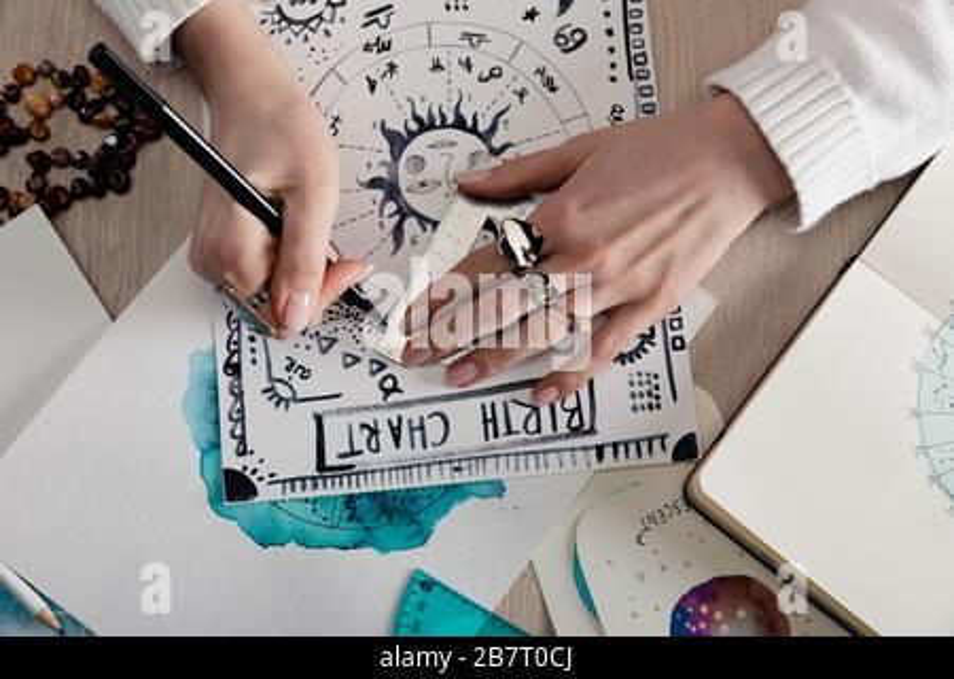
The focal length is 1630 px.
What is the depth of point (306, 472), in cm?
71.6
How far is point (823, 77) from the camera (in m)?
0.71
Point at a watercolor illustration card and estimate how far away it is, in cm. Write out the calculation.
Position in the image: (433, 423)
Edges: (221, 419), (692, 406)
Apparent span = √((692 - 221)² + (419 - 406)²) = 471 px
Physical span ≈ 20.8 cm
Depth = focal length · physical span / apparent span = 1630 · 20.8 / 471 = 72.0 cm
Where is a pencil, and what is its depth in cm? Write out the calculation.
Position in the image: (202, 151)
Edges: (94, 47), (372, 312)
Apparent span = √((372 - 94)² + (312 - 47)²) = 384 px
Physical span ≈ 15.6 cm
Depth = focal length · physical span / apparent span = 1630 · 15.6 / 384 = 66.2 cm
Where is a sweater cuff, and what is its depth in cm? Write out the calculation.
Position in the image: (804, 126)
Edges: (755, 51), (851, 196)
Apparent span = √((851 - 755)² + (196 - 51)²) = 174 px
Physical span ≈ 7.5 cm
Depth = focal length · physical span / apparent span = 1630 · 7.5 / 174 = 70.3 cm
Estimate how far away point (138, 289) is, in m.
0.73
